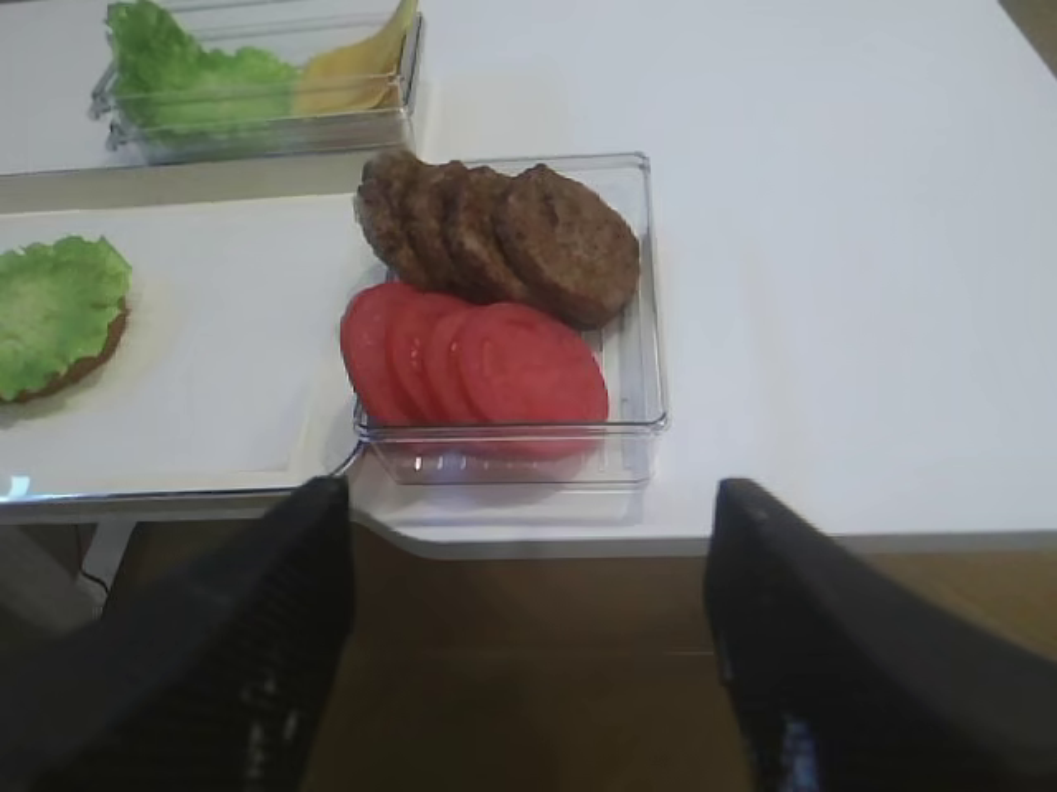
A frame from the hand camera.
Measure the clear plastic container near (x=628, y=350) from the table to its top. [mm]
50
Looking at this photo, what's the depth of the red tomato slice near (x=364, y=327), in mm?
356
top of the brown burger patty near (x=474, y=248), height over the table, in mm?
69
